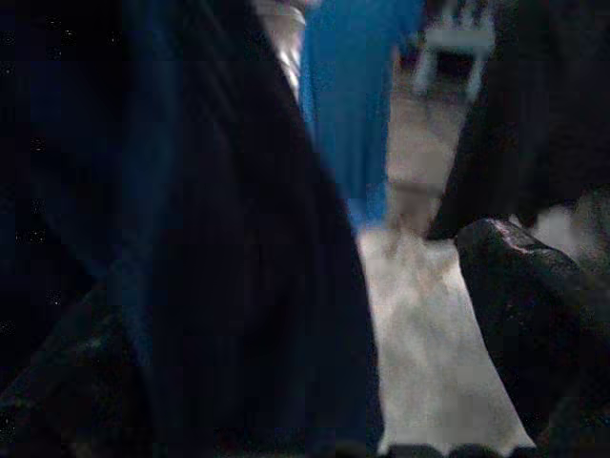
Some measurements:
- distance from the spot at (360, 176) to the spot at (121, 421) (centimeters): 83
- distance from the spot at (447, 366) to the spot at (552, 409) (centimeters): 85
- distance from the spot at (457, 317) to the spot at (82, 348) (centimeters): 96
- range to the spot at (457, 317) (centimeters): 91
